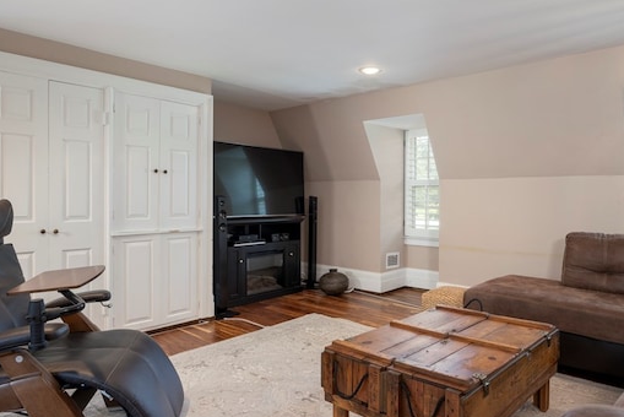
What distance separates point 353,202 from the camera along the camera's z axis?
5.42 m

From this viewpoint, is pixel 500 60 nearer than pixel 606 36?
No

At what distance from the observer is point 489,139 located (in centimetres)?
400

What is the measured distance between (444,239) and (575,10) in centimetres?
267

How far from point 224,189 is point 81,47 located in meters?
1.80

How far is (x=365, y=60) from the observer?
3410 mm

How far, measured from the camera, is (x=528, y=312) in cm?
287

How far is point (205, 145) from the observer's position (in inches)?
157

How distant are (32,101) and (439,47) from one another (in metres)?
2.91

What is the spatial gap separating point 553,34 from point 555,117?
3.07 ft

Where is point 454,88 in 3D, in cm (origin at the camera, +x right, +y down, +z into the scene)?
(133, -111, 390)

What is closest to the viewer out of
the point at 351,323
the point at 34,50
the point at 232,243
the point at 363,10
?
the point at 363,10

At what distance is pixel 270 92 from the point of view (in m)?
4.56

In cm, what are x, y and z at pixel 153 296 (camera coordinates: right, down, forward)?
(-135, 75, 373)

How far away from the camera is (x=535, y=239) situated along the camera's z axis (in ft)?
12.9

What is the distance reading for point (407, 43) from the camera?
3002mm

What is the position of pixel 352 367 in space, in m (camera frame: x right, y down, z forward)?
(0.18, 0.71, 1.90)

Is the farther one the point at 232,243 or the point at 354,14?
the point at 232,243

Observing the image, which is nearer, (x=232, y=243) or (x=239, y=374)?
(x=239, y=374)

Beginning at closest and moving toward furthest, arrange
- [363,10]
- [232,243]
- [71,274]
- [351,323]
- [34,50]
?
1. [71,274]
2. [363,10]
3. [34,50]
4. [351,323]
5. [232,243]

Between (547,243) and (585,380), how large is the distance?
4.93ft

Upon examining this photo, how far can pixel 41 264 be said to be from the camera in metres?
3.12

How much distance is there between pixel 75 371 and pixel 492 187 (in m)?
3.83
